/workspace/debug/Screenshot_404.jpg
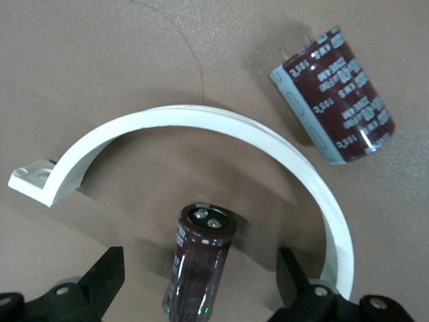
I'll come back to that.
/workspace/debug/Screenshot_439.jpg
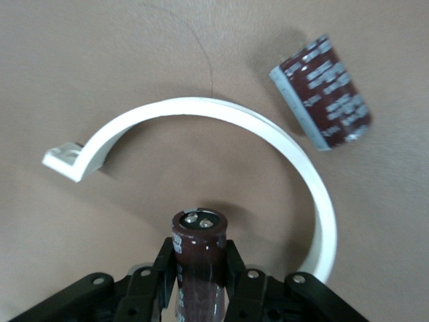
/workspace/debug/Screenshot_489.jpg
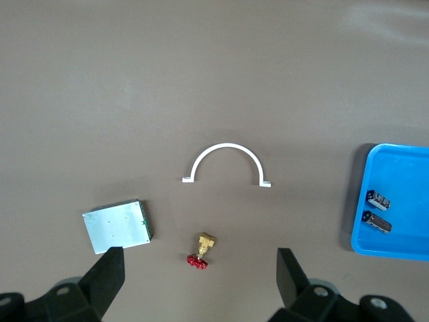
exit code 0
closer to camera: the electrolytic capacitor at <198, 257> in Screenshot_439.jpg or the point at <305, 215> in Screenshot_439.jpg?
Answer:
The electrolytic capacitor at <198, 257> in Screenshot_439.jpg, it seems.
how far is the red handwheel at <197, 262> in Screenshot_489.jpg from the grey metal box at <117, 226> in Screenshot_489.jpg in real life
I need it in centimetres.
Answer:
Looks like 19.8 cm.
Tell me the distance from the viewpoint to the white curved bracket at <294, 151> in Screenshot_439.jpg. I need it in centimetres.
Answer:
Looks like 12.7 cm.
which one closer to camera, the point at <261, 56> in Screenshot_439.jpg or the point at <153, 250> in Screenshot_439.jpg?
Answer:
The nearer one is the point at <261, 56> in Screenshot_439.jpg.
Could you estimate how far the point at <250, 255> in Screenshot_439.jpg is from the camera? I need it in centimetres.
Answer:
It's 17.9 cm away.
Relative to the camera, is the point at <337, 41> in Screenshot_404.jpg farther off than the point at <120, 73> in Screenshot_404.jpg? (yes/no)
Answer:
No.
